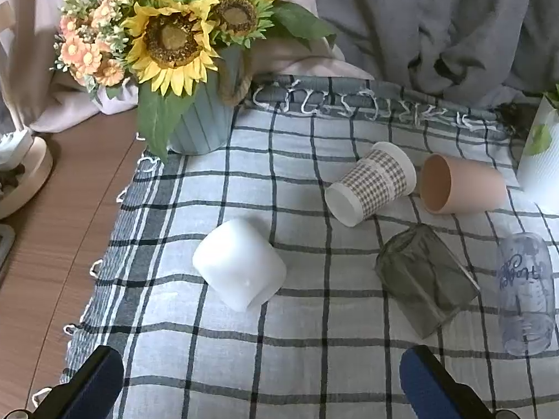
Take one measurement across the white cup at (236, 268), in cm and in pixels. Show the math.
Actual size: about 6.3 cm
Edge pixels: (213, 289), (267, 241)
Size in the image = sqrt((267 - 213)^2 + (289 - 241)^2) = 72 px
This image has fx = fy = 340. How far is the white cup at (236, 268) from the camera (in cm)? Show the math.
Depth = focal length * actual size / size in the image = 340 * 6.3 / 72 = 29.8 cm
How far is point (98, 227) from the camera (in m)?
0.391
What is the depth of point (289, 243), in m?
0.364
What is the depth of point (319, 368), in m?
0.286
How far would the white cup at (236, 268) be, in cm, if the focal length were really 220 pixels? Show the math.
Depth = focal length * actual size / size in the image = 220 * 6.3 / 72 = 19.2 cm
